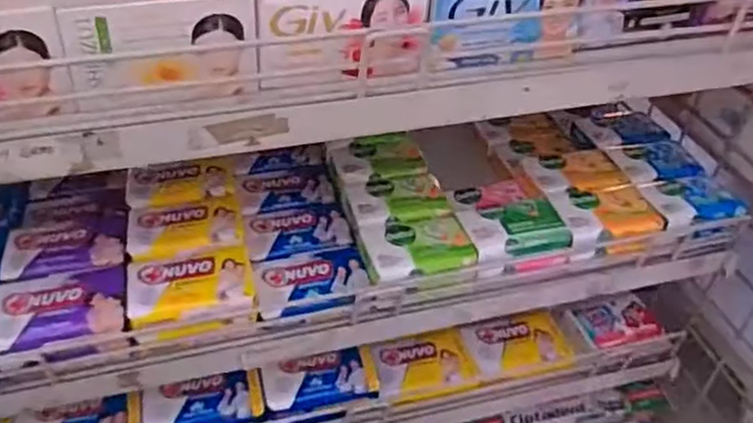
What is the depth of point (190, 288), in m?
0.442
